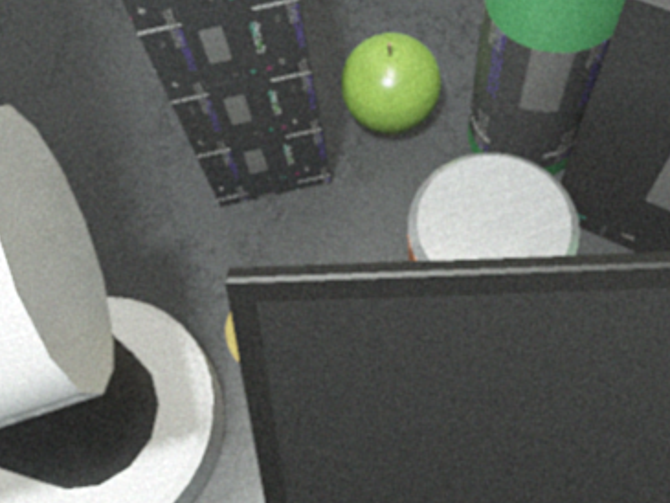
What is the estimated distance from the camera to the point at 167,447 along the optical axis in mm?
388

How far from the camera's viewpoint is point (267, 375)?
26.7cm

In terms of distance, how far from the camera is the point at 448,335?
0.253 metres

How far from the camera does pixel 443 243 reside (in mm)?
338

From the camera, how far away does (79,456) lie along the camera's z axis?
338 mm

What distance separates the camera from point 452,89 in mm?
500

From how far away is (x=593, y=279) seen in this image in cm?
24.0

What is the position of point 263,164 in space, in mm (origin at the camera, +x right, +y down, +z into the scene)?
(-40, -49, 445)

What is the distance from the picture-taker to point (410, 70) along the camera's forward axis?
44.4 centimetres

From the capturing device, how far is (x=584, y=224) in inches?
17.61
